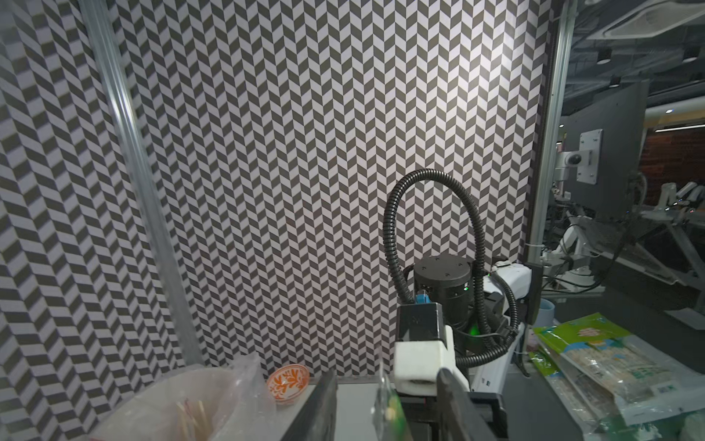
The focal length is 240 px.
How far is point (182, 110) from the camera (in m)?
0.575
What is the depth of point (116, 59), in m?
0.530
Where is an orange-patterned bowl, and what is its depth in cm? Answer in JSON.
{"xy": [287, 383], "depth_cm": 68.0}
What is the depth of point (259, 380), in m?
0.421
